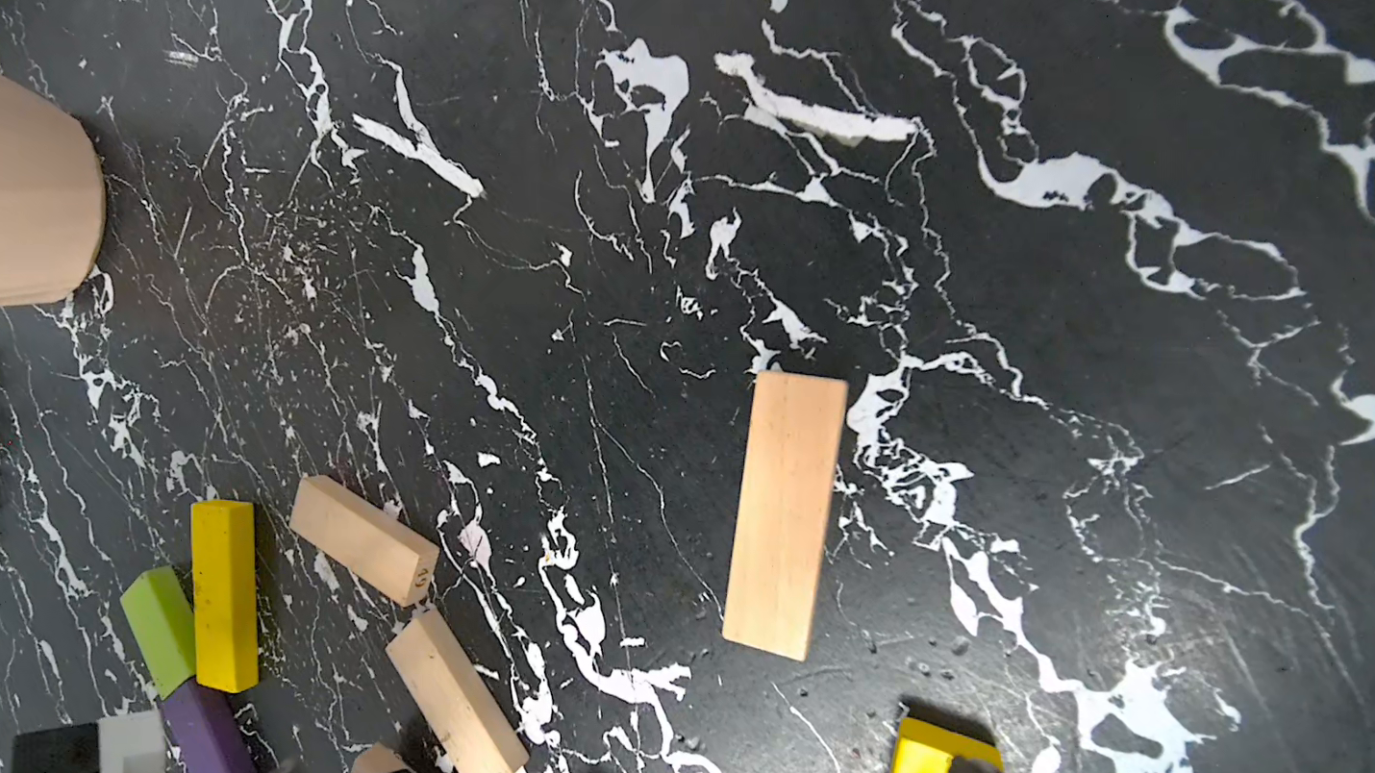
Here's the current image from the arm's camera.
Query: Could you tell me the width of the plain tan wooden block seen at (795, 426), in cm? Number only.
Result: 3.0
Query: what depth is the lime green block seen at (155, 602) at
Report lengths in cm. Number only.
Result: 35.2
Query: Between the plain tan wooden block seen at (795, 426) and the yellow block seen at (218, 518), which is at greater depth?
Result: yellow block
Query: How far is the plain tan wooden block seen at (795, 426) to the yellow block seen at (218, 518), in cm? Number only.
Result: 29.2
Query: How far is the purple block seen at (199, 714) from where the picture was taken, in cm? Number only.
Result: 34.2
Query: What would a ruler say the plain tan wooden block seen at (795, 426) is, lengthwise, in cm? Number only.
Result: 8.9
